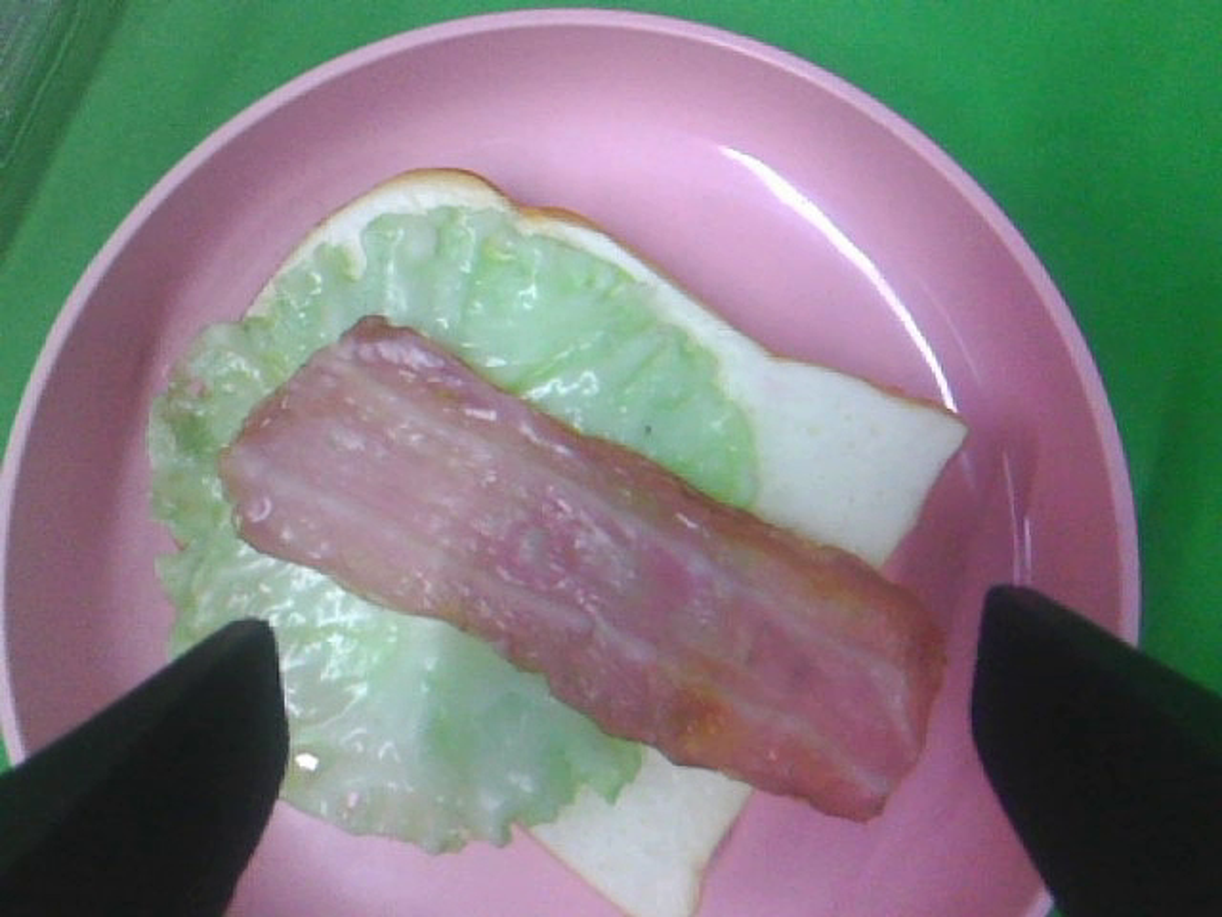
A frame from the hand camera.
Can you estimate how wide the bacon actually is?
around 43 millimeters
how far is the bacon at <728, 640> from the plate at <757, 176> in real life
around 97 millimeters
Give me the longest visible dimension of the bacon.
around 138 millimeters
